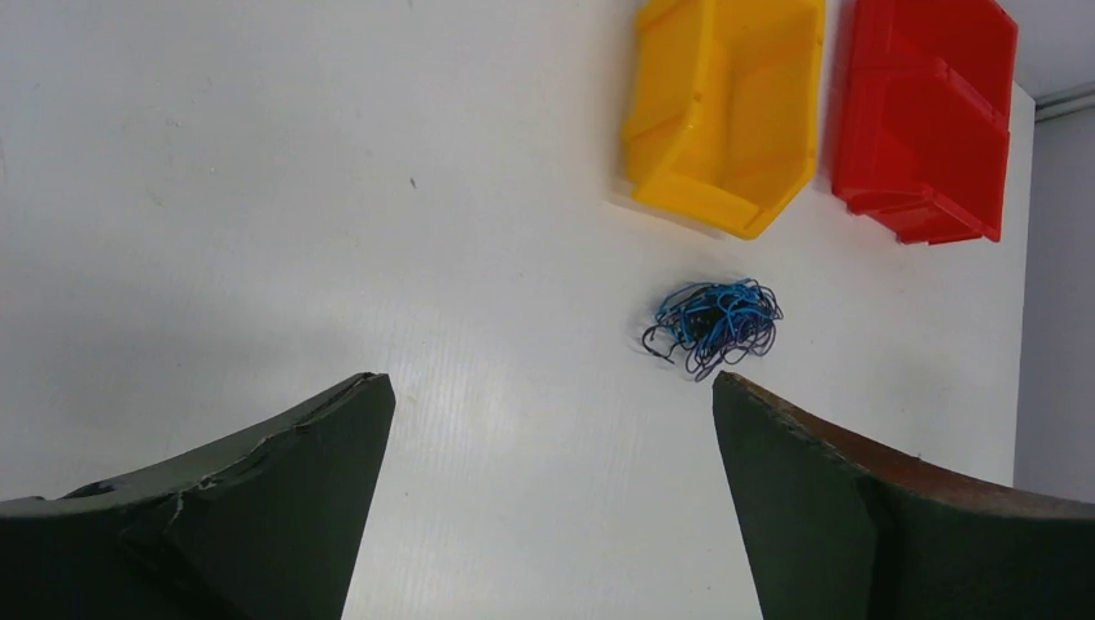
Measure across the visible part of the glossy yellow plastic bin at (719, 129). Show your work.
Actual span ≈ 13.2 cm
Edge pixels: (631, 110), (816, 121)
Span in the image = √((816 − 631)² + (121 − 110)²) = 185 px
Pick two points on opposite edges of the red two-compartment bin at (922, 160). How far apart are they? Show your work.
Actual span ≈ 16.3 cm
Edge pixels: (843, 113), (1007, 126)
Span in the image = √((1007 − 843)² + (126 − 113)²) = 165 px
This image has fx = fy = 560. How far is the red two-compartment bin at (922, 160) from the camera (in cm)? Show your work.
Distance from the camera = focal length × actual span ÷ span in the image = 560 × 16.3 ÷ 165 = 55.3 cm
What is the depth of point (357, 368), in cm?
31.6
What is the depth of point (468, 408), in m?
0.347
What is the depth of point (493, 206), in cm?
36.0
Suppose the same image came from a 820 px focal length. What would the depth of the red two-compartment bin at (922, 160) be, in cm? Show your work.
Distance from the camera = focal length × actual span ÷ span in the image = 820 × 16.3 ÷ 165 = 81.0 cm
